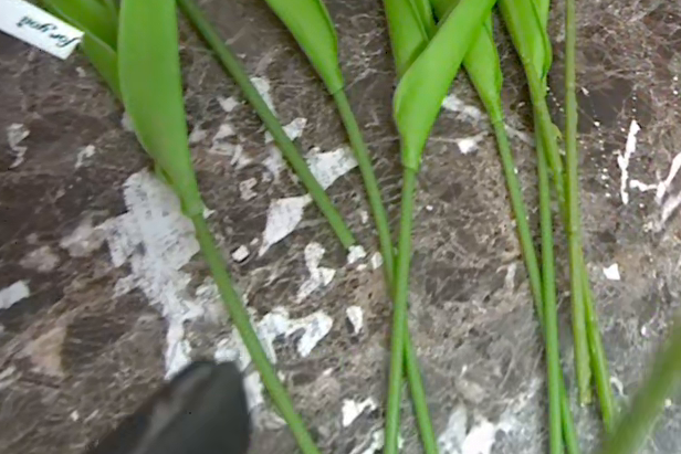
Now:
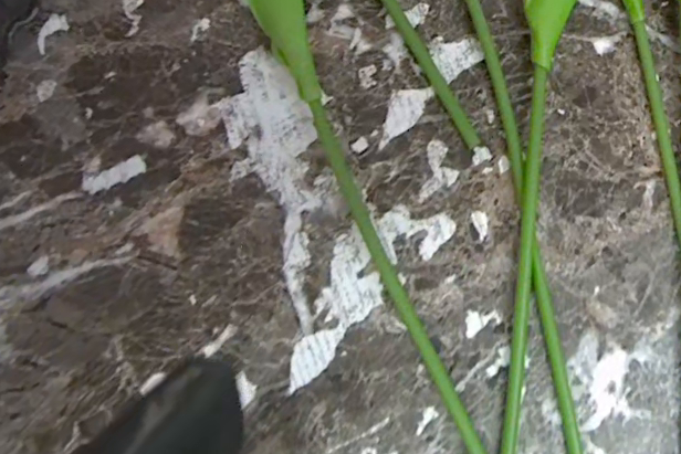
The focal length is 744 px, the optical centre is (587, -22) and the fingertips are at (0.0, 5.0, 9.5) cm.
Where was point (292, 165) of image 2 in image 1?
[174, 278]
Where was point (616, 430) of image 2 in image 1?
out of view
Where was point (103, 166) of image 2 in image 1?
out of view
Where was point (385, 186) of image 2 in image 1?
[264, 290]
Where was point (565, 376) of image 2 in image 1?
[436, 452]
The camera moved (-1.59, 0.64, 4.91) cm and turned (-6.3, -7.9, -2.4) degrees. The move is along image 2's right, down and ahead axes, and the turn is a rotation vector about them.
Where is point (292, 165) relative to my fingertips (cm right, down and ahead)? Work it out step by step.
Match in image 1: (174, 278)
Lens distortion: small, but non-square pixels can throw off triangulation
Depth ≈ 25.5 cm
Right of the camera ≈ -10.1 cm
Down from the camera ≈ 6.0 cm
Offset = (right, down, depth) - fingertips = (-10.1, 6.0, 25.5) - (0.0, 5.0, 9.5) = (-10.1, 1.0, 16.0) cm
Between the fingers? no
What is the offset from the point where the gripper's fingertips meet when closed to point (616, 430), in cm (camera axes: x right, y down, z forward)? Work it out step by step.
Match in image 1: out of view, so can't triangulate
Depth ≈ 25.6 cm
Right of the camera ≈ 1.0 cm
Down from the camera ≈ 14.6 cm
Offset = (right, down, depth) - fingertips = (1.0, 14.6, 25.6) - (0.0, 5.0, 9.5) = (1.0, 9.6, 16.1) cm
Between the fingers? no
